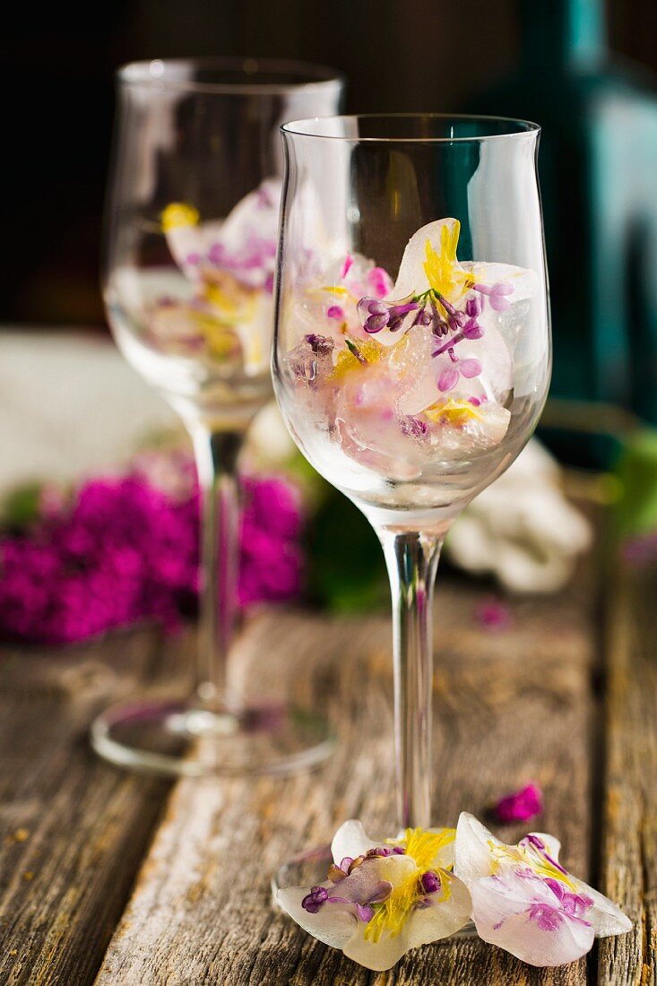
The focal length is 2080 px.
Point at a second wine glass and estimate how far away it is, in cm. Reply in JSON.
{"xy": [205, 358], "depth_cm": 59.9}
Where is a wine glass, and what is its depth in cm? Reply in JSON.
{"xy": [410, 351], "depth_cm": 46.2}
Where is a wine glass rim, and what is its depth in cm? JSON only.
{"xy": [471, 118], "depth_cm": 49.3}
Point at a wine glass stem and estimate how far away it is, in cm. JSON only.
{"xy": [411, 666], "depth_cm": 51.0}
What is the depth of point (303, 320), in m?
0.479
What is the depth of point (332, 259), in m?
0.480
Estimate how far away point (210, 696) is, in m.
0.654
